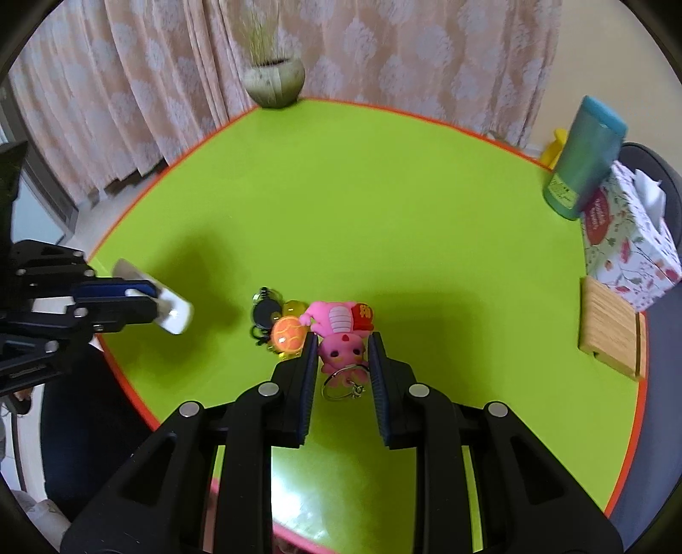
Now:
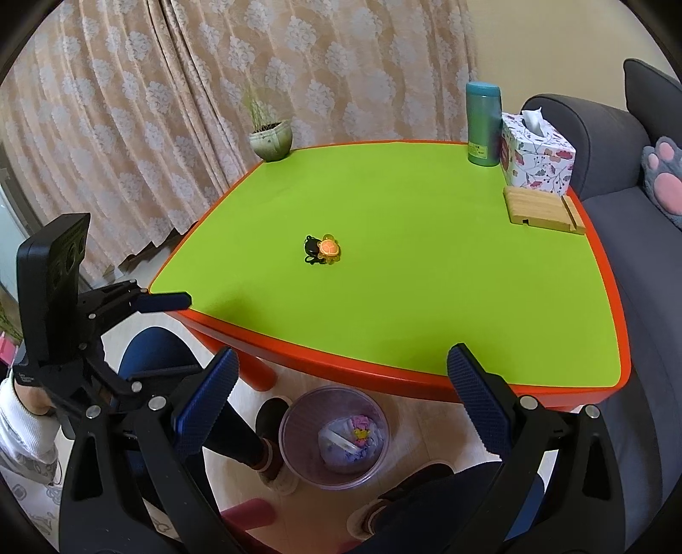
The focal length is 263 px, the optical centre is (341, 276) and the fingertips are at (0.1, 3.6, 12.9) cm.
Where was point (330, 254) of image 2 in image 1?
[289, 350]
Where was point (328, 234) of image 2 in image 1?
[296, 301]
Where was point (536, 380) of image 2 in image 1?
out of view
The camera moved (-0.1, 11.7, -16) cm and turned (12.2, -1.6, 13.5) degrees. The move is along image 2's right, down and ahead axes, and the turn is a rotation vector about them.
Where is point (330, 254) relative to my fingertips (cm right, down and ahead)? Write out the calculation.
Same point in image 1: (289, 350)
Lens distortion: small
Corrected for the turn = (289, 350) rotated by (-12.2, 1.6, -13.5) degrees = (319, 425)
Disparity in y = 425 - 254 = 171 px
Pixels from centre = 425 - 276 = 149 px
Depth = (focal length · move down - pixels from centre · move ahead) / disparity = (263 · 11.7 - 149 · (-16)) / 171 = (3077.1 - (-2384)) / 171 = 5461.1 / 171 = 31.9 cm
Right of the camera = (x - centre x) · depth / focal length = (330 - 341) · 31.9 / 263 = -1.3 cm
Down from the camera = (y - centre y) · depth / focal length = (254 - 276) · 31.9 / 263 = -2.7 cm
Offset = (right, down, depth) - fingertips = (-1.3, -2.7, 31.9) - (0.1, 3.6, 12.9) = (-1.4, -6.3, 19.0) cm
If I closed now, would that point be between the fingertips? no
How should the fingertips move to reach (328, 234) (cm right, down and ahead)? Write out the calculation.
Same point in image 1: (296, 301)
Lens distortion: small
Corrected for the turn = (296, 301) rotated by (-12.2, 1.6, -13.5) degrees = (316, 368)
Disparity in y = 368 - 234 = 134 px
Pixels from centre = 368 - 276 = 92 px
Depth = (focal length · move down - pixels from centre · move ahead) / disparity = (263 · 11.7 - 92 · (-16)) / 134 = (3077.1 - (-1472)) / 134 = 4549.1 / 134 = 33.9 cm
Right of the camera = (x - centre x) · depth / focal length = (328 - 341) · 33.9 / 263 = -1.7 cm
Down from the camera = (y - centre y) · depth / focal length = (234 - 276) · 33.9 / 263 = -5.4 cm
Offset = (right, down, depth) - fingertips = (-1.7, -5.4, 33.9) - (0.1, 3.6, 12.9) = (-1.8, -9.0, 21.0) cm
If I closed now, would that point be between the fingertips? no
